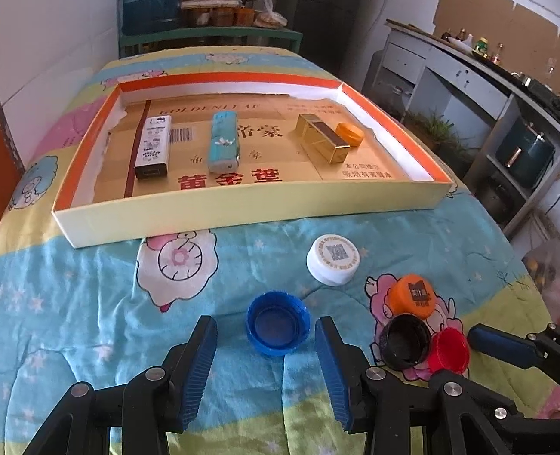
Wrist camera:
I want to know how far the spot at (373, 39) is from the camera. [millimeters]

1807

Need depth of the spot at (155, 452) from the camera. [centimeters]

3.9

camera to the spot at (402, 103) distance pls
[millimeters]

1402

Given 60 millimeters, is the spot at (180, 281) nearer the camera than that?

No

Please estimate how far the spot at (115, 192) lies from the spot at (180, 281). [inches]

3.6

